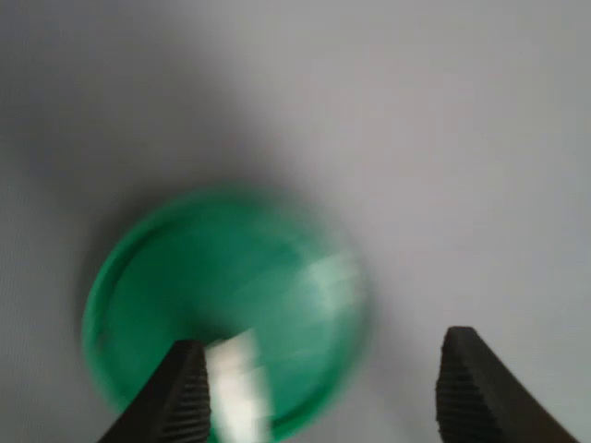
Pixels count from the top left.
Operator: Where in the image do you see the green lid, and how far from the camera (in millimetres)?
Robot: (184, 276), 171 millimeters
